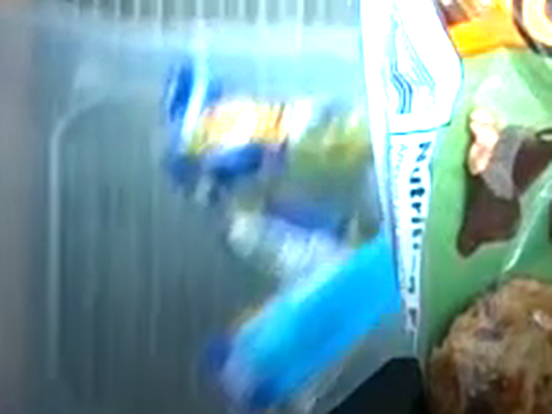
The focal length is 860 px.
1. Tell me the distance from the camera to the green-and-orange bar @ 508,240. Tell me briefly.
Looks like 0.082 m.
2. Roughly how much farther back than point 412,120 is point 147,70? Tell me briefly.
Estimated 0.228 m.
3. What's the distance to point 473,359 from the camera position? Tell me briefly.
Somewhere near 0.081 m.
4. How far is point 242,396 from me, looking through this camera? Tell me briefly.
About 0.258 m.
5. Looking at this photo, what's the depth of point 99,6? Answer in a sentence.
Its depth is about 0.320 m.
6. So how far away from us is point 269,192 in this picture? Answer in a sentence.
Point 269,192 sits about 0.285 m away.
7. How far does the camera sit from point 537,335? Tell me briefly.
Looks like 0.080 m.
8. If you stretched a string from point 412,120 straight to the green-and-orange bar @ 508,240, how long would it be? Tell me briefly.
Best guess: 0.017 m.
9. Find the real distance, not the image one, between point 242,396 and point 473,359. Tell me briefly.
Approximately 0.183 m.
